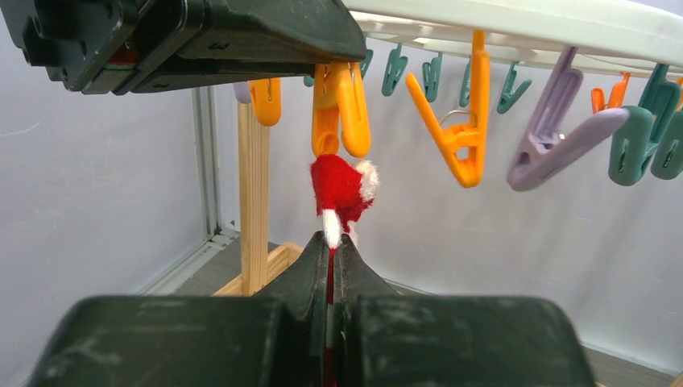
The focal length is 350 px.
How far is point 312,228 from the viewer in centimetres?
72.3

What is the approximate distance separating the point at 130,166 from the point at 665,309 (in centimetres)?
88.4

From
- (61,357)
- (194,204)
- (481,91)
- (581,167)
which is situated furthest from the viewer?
(194,204)

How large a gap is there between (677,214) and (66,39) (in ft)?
2.26

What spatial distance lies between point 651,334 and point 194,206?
2.817 feet

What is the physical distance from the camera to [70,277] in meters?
0.51

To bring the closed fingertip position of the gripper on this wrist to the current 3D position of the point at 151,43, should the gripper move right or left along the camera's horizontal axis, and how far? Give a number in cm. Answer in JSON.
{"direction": "left", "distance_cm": 4.2}

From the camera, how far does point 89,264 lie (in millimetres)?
535

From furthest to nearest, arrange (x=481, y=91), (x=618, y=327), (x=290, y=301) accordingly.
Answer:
(x=618, y=327) → (x=481, y=91) → (x=290, y=301)

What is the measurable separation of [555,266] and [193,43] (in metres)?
0.66

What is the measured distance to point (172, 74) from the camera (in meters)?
0.10

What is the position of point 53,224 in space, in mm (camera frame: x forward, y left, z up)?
(470, 388, -36)

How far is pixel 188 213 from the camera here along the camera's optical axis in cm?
71.7

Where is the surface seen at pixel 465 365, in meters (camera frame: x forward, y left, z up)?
(0.031, -0.011, -0.015)

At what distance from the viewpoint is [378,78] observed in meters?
0.56

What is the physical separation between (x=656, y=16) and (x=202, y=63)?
16.2 centimetres

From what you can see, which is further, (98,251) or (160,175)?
(160,175)

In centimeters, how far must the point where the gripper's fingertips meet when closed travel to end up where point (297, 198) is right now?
56.2

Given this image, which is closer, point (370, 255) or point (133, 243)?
point (133, 243)

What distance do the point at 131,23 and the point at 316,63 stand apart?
0.216 ft

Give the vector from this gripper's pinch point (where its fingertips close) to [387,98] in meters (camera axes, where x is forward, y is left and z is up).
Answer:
(0.419, -0.084, 0.180)

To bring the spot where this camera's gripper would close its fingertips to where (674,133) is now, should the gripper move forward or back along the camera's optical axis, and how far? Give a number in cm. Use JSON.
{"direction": "forward", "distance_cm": 2.8}

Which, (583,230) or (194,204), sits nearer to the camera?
(583,230)

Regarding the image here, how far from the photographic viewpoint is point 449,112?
0.53 metres

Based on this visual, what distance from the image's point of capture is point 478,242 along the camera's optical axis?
613mm

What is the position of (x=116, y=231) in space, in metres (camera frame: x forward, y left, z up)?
(0.566, 0.362, -0.055)

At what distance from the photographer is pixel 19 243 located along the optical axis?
43.8 centimetres
